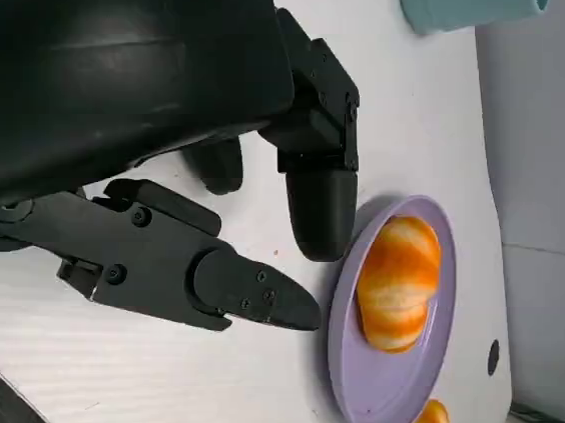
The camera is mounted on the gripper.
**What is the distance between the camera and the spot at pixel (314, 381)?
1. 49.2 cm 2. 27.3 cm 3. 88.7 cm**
2. 27.3 cm

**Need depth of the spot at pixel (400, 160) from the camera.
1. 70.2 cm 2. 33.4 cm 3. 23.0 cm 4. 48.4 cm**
2. 33.4 cm

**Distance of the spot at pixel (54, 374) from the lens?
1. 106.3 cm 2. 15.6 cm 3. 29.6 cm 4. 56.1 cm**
2. 15.6 cm

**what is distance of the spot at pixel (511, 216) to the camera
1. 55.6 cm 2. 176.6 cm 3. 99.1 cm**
1. 55.6 cm

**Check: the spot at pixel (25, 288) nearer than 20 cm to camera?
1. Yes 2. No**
1. Yes

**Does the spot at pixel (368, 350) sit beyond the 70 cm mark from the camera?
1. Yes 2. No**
2. No

